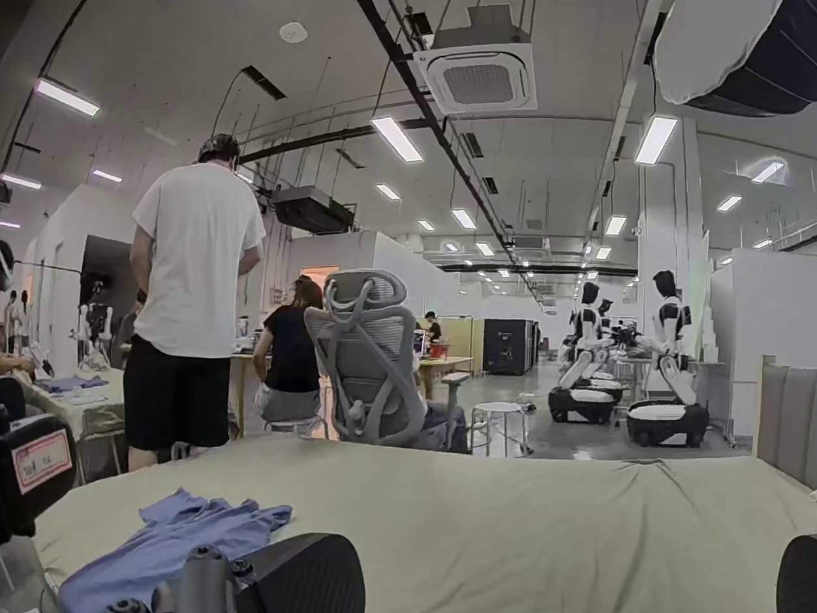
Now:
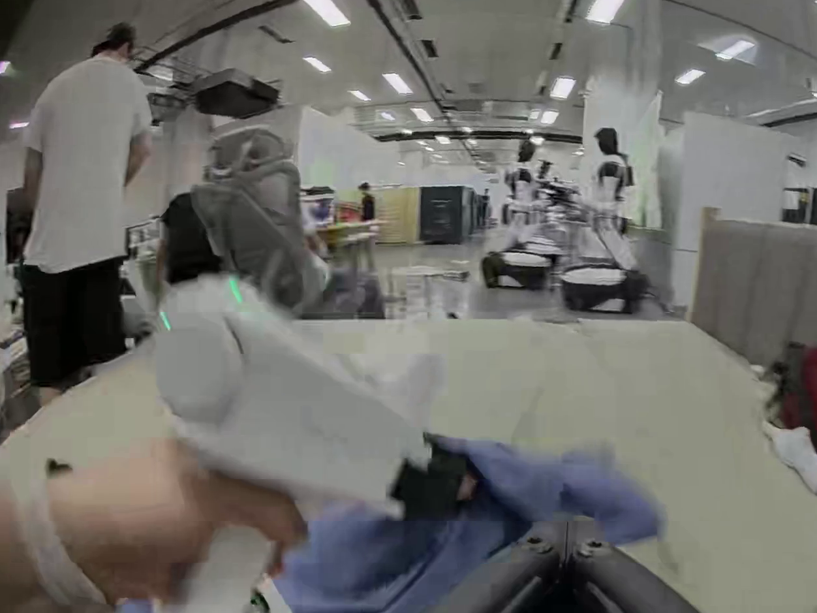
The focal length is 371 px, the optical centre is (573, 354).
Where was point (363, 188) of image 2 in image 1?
[429, 316]
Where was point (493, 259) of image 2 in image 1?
[560, 395]
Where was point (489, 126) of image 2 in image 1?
[547, 262]
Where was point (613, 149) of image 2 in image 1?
[671, 291]
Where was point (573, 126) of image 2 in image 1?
[625, 260]
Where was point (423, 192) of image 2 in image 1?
[487, 323]
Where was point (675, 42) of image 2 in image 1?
[714, 173]
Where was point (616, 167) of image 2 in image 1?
[675, 309]
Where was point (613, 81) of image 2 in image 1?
[662, 219]
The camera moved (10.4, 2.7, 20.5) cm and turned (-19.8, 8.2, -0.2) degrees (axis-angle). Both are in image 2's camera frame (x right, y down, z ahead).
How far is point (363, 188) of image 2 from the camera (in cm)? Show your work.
Match in image 1: (429, 316)
Lens distortion: too large to triangulate
Depth ≈ 628.2 cm
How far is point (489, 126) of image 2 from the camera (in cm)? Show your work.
Match in image 1: (547, 262)
Lens distortion: too large to triangulate
Depth ≈ 704.9 cm
